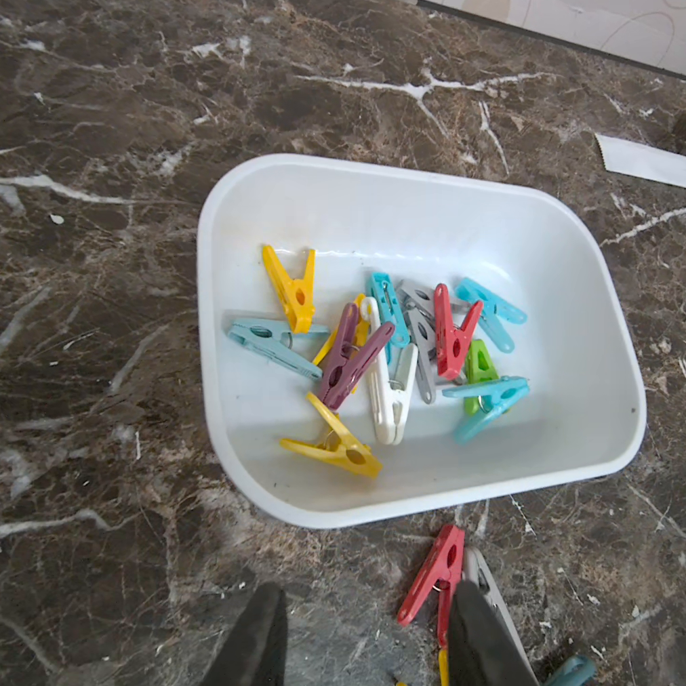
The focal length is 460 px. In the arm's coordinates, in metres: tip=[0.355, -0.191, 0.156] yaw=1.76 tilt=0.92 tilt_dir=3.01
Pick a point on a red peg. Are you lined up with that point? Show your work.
Red peg: at (441, 570)
Spot straight below the gripper: (250, 576)
Offset right in the picture ≈ 0.099 m
Offset up in the picture ≈ 0.001 m
Picture right, in the arm's axes = (cos(yaw), sin(yaw)) = (cos(1.76), sin(1.76)) = (-0.188, 0.982)
Picture up, in the arm's axes = (-sin(yaw), cos(yaw)) = (-0.982, -0.188)
Move = offset right · picture right + offset up · picture up = 0.099 · (-0.188, 0.982) + 0.001 · (-0.982, -0.188) = (-0.020, 0.097) m
Target = tip + move = (0.355, -0.191) + (-0.020, 0.097) = (0.335, -0.094) m
Distance to move = √((-0.020)² + 0.097²) = 0.099 m
Lined up (within 0.02 m)? 0.099 ≥ 0.02, so no
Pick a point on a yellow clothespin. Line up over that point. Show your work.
Yellow clothespin: at (292, 291)
Spot straight below the gripper: (250, 576)
Offset right in the picture ≈ 0.005 m
Offset up in the picture ≈ 0.133 m
Picture right, in the arm's axes = (cos(yaw), sin(yaw)) = (cos(1.76), sin(1.76)) = (-0.188, 0.982)
Picture up, in the arm's axes = (-sin(yaw), cos(yaw)) = (-0.982, -0.188)
Move = offset right · picture right + offset up · picture up = 0.005 · (-0.188, 0.982) + 0.133 · (-0.982, -0.188) = (-0.132, -0.020) m
Target = tip + move = (0.355, -0.191) + (-0.132, -0.020) = (0.223, -0.211) m
Distance to move = √((-0.132)² + (-0.020)²) = 0.134 m
Lined up to begin with (within 0.02 m)? 0.134 ≥ 0.02, so no
